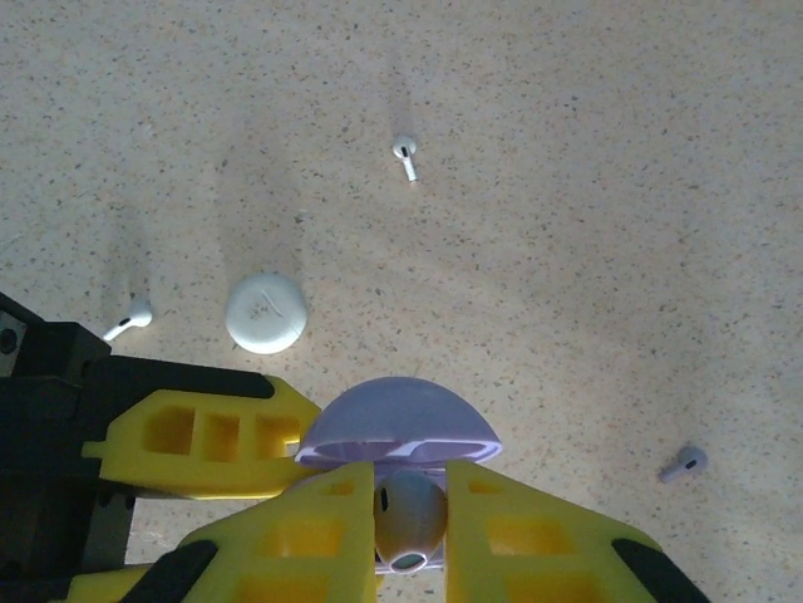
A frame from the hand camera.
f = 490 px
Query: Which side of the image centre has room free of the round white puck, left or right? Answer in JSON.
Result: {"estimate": "right"}
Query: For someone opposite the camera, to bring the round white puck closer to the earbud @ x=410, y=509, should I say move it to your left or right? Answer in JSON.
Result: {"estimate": "left"}
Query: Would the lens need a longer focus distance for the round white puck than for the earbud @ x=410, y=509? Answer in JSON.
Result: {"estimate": "yes"}
